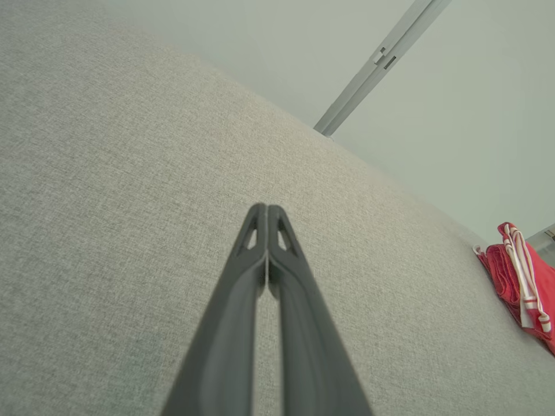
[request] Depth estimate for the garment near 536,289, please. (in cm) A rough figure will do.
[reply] 41 cm.
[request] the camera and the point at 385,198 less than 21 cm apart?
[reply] No.
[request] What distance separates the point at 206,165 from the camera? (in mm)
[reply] 241 mm.
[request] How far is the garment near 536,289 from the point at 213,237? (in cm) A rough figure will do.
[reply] 47 cm.
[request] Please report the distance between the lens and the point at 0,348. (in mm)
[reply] 114 mm.
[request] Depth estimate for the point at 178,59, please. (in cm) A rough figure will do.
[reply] 34 cm.
